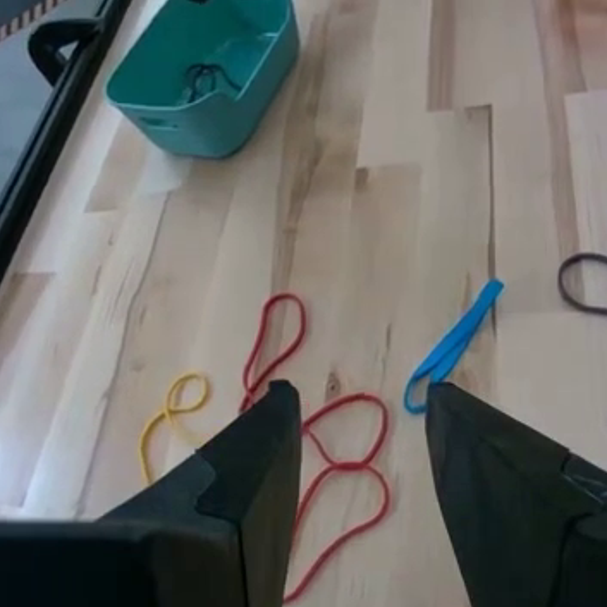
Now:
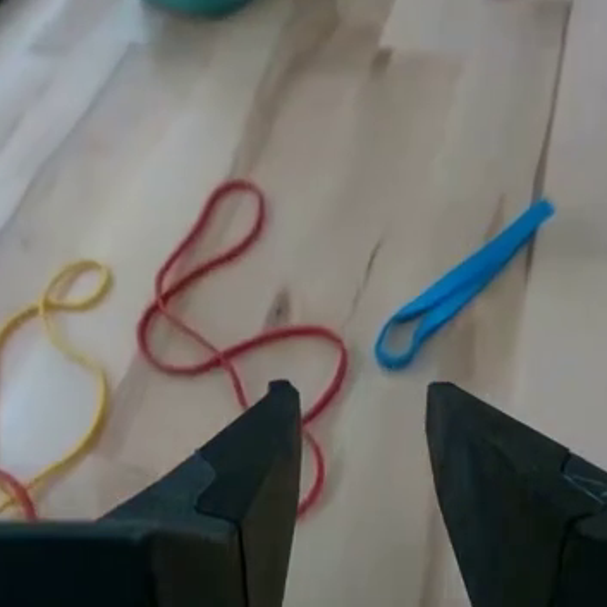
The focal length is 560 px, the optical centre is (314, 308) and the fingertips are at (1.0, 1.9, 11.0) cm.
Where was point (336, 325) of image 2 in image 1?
[374, 390]
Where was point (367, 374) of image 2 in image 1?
[401, 421]
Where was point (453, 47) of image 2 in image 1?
[412, 157]
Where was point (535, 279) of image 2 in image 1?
[501, 334]
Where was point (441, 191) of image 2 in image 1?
[425, 278]
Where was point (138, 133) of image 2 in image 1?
[195, 266]
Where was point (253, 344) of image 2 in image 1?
[321, 414]
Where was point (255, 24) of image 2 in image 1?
[256, 158]
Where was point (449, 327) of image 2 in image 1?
[450, 378]
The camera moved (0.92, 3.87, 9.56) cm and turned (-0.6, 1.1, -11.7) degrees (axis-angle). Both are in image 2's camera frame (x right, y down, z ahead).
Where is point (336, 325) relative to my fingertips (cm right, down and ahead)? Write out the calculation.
Same point in image 1: (374, 390)
Lens distortion: small
With the camera's turn undone = (374, 390) rotated by (0.6, -1.1, 11.7) degrees = (346, 393)
Parallax in y = 393 − 325 = 68 px
Pixels from centre = 393 − 308 = 85 px
Depth = (focal length × move down − pixels from centre × move ahead) / parallax = (560 × 3.87 − 85 × 9.56) / 68 = (2167.2 − 812.6) / 68 = 1354.6 / 68 = 19.9 cm
Right of the camera = (x − centre x) × depth / focal length = (336 − 314) × 19.9 / 560 = 0.8 cm
Down from the camera = (y − centre y) × depth / focal length = (325 − 308) × 19.9 / 560 = 0.6 cm
Offset = (right, down, depth) − fingertips = (0.8, 0.6, 19.9) − (1.0, 1.9, 11.0) = (-0.2, -1.3, 8.9) cm
If I closed now, would that point be between the fingertips? no
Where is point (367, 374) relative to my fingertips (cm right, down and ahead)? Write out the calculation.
Same point in image 1: (401, 421)
Lens distortion: small
With the camera's turn undone = (401, 421) rotated by (0.6, -1.1, 11.7) degrees = (366, 429)
Parallax in y = 429 − 374 = 55 px
Pixels from centre = 429 − 308 = 121 px
Depth = (focal length × move down − pixels from centre × move ahead) / parallax = (560 × 3.87 − 121 × 9.56) / 55 = (2167.2 − 1156.76) / 55 = 1010.44 / 55 = 18.4 cm
Right of the camera = (x − centre x) × depth / focal length = (367 − 314) × 18.4 / 560 = 1.7 cm
Down from the camera = (y − centre y) × depth / focal length = (374 − 308) × 18.4 / 560 = 2.2 cm
Offset = (right, down, depth) − fingertips = (1.7, 2.2, 18.4) − (1.0, 1.9, 11.0) = (0.7, 0.3, 7.4) cm
If I closed now, would that point be between the fingertips? no
